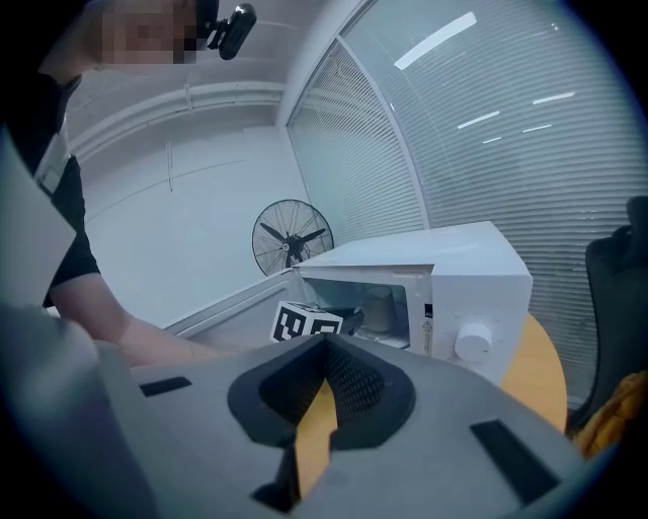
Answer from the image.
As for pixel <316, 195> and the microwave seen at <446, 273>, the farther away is pixel <316, 195>.
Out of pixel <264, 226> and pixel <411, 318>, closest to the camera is pixel <411, 318>.
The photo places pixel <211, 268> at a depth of 1.3 m.
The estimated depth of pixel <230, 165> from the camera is 1.4 m.
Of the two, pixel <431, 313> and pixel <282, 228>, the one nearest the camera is pixel <431, 313>.
